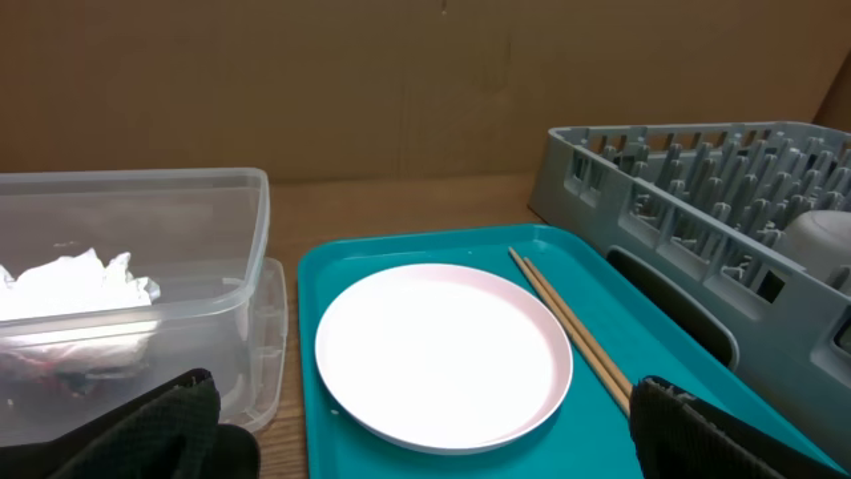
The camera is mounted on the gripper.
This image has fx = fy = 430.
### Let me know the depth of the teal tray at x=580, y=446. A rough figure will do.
27 cm

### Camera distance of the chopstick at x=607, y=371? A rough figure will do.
32 cm

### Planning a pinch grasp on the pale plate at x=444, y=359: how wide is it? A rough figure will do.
18 cm

